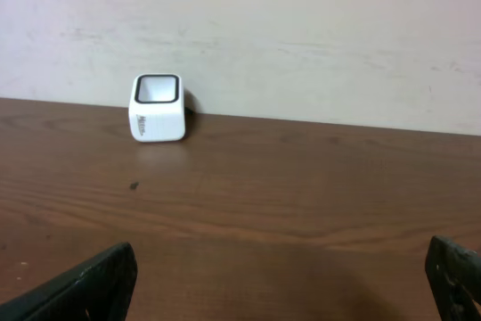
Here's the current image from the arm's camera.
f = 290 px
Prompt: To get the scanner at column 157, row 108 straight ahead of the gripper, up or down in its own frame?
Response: Down.

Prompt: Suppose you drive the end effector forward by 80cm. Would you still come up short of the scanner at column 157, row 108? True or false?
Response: False.

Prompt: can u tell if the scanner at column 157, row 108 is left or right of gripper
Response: Left.

